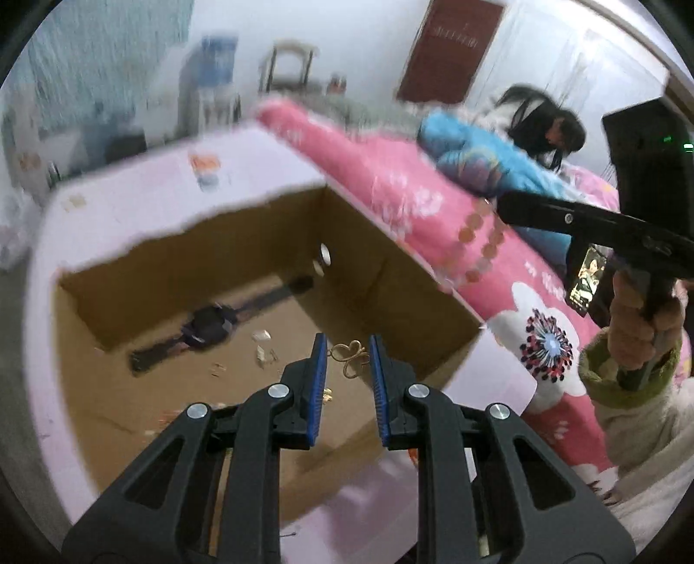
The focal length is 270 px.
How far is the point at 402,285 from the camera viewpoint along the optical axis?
25.6cm

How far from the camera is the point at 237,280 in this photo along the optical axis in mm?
280

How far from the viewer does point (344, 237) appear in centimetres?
29.0

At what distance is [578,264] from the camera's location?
39.8 centimetres

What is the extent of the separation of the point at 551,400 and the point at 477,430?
1.236ft

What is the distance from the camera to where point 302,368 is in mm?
94

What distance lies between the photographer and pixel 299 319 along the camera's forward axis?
289 mm

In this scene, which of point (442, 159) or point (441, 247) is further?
point (442, 159)

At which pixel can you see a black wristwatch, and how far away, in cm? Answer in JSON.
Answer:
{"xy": [208, 326], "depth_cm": 23.9}

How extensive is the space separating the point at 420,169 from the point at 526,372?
511 mm

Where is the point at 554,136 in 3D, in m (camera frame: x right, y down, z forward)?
(0.913, -0.626, 0.797)

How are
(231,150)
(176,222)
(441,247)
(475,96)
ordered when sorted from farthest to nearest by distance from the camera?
1. (475,96)
2. (231,150)
3. (441,247)
4. (176,222)

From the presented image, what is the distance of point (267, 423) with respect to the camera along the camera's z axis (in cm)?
6.2

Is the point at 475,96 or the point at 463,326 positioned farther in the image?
the point at 475,96

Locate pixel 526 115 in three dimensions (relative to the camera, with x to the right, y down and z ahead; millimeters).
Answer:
(780, -716, 821)

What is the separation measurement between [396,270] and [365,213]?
0.064m

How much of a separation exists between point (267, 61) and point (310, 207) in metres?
1.956

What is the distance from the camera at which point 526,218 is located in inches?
4.81
